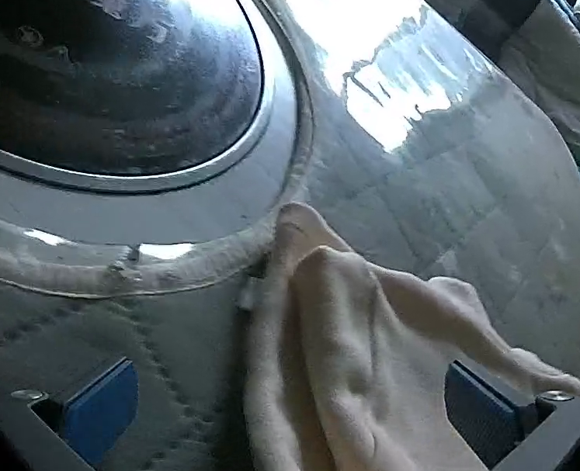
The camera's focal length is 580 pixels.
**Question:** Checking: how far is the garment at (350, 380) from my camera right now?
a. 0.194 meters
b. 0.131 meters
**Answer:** a

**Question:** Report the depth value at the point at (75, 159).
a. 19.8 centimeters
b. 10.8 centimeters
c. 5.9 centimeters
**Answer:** a

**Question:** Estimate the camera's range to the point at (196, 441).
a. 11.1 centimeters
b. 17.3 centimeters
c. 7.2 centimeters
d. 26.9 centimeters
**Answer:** b

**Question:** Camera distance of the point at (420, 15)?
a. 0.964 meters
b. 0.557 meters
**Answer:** b

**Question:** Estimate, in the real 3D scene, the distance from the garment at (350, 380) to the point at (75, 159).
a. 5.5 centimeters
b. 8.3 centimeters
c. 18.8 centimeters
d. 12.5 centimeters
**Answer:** d

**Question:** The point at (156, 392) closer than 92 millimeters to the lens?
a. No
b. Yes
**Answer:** a

